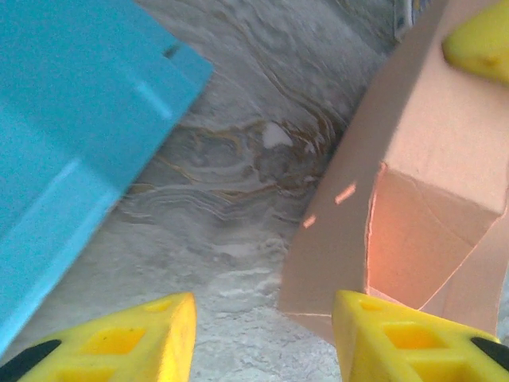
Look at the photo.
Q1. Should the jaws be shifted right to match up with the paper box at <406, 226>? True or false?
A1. true

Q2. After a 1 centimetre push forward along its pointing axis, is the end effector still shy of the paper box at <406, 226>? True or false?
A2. true

